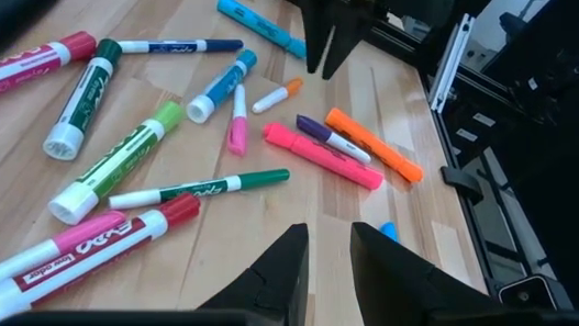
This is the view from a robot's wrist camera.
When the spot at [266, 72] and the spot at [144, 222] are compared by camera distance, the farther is the spot at [266, 72].
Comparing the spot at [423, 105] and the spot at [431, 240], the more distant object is the spot at [423, 105].
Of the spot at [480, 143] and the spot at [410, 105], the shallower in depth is the spot at [410, 105].
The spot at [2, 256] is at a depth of 0.184m.
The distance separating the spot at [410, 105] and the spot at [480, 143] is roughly 0.274m.
